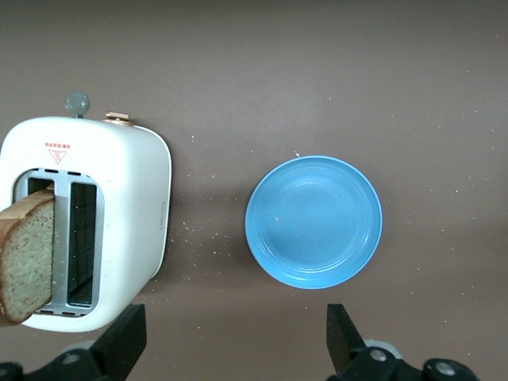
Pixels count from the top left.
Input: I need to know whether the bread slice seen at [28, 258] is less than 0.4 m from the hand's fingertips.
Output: yes
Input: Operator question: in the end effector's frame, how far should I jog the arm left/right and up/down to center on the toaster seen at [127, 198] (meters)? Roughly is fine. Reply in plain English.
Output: It's 0.12 m left and 0.04 m up.
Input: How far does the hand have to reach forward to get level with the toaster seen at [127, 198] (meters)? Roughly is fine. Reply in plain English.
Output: It's 0.15 m.
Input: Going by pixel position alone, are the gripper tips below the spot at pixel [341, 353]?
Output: No.
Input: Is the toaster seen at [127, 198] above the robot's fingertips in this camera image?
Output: Yes.
